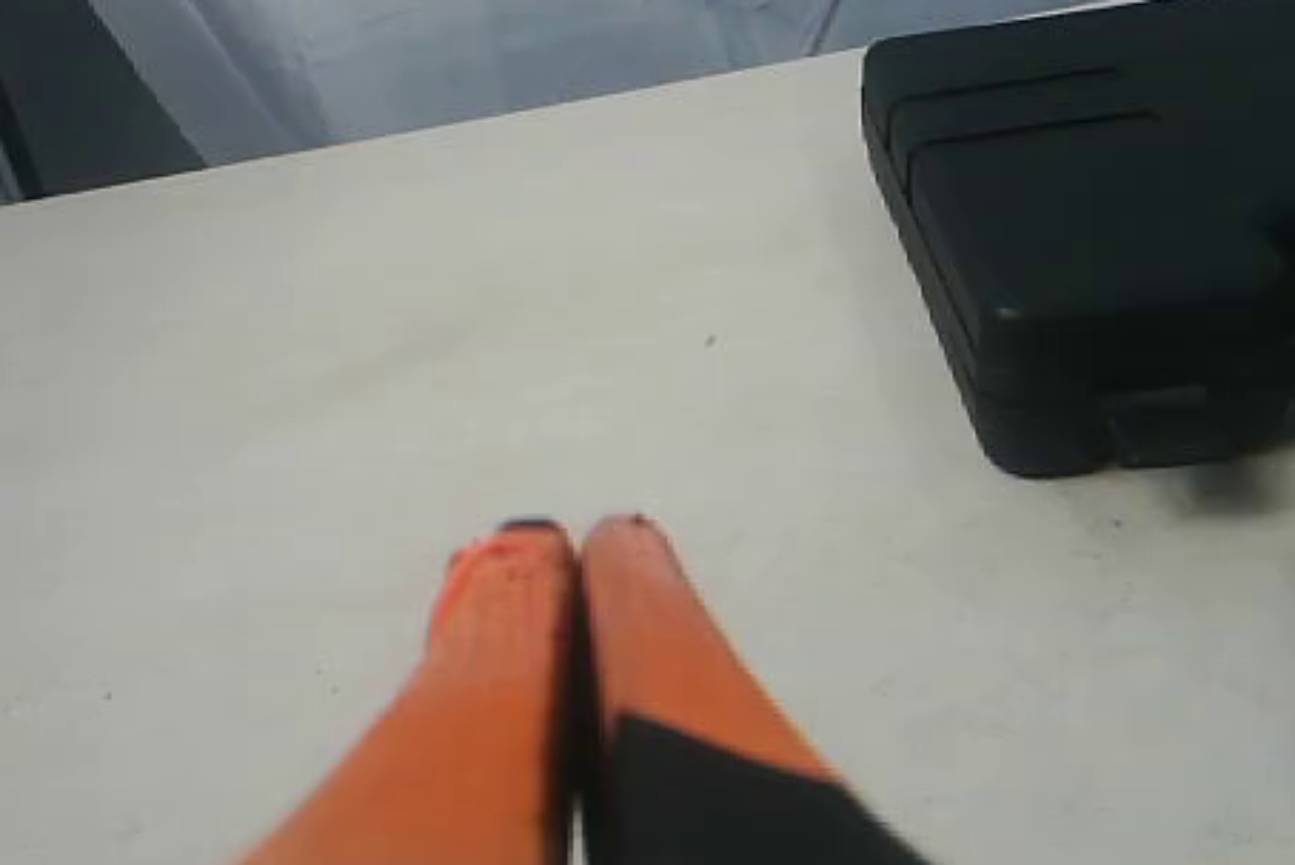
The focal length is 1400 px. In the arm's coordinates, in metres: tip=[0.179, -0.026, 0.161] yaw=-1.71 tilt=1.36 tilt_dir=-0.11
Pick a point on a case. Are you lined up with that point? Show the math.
Case: at (1196, 212)
Where the gripper would land if lowered straight down: below the picture
Error right in the picture ≈ 0.160 m
Error up in the picture ≈ 0.258 m
Picture right, in the arm's axes = (cos(yaw), sin(yaw)) = (cos(-1.71), sin(-1.71)) = (-0.139, -0.990)
Picture up, in the arm's axes = (-sin(yaw), cos(yaw)) = (0.990, -0.139)
Move = error right × picture right + error up × picture up = 0.160 × (-0.139, -0.990) + 0.258 × (0.990, -0.139) = (0.233, -0.194) m
Goal = tip + move = (0.179, -0.026) + (0.233, -0.194) = (0.412, -0.220) m
Distance to move = √(0.233² + (-0.194)²) = 0.303 m
Lined up (within 0.02 m)? 0.303 ≥ 0.02, so no
